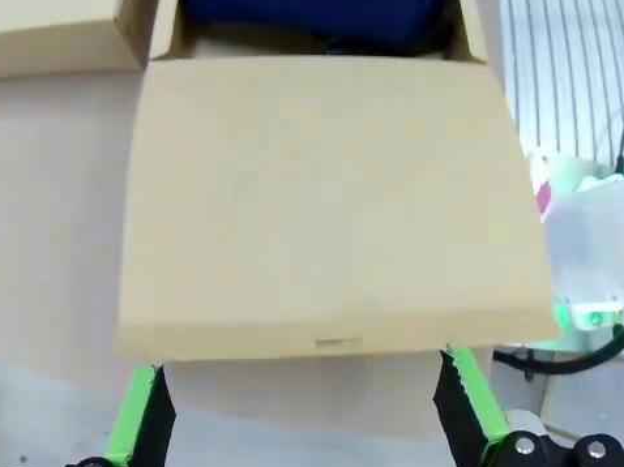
Query: Quick sanity check: the point at (478, 116) more than 0.19 meters out from the camera?
(A) Yes
(B) No
Result: (A)
Query: Quick sanity check: the point at (332, 369) more than 0.3 meters out from the camera?
(A) No
(B) Yes
Result: (B)
Query: Quick sanity check: the point at (371, 165) more than 0.1 meters out from the camera?
(A) No
(B) Yes
Result: (B)
Query: Quick sanity check: the point at (589, 5) more than 1 meter out from the camera?
(A) Yes
(B) No
Result: (B)
Query: Quick sanity check: the point at (407, 13) more than 0.2 meters out from the camera?
(A) Yes
(B) No
Result: (A)
